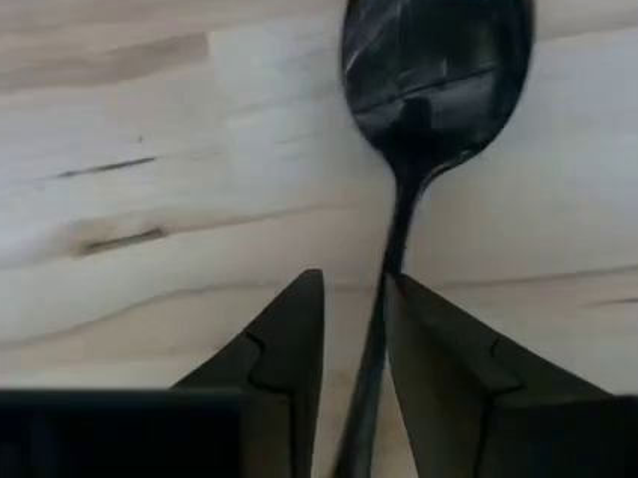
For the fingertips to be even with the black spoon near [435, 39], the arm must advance 22 mm.
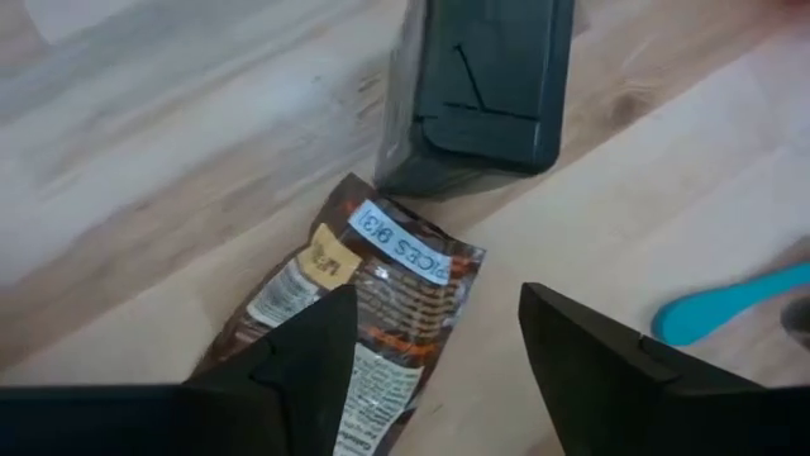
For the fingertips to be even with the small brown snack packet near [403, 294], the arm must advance 17 mm.
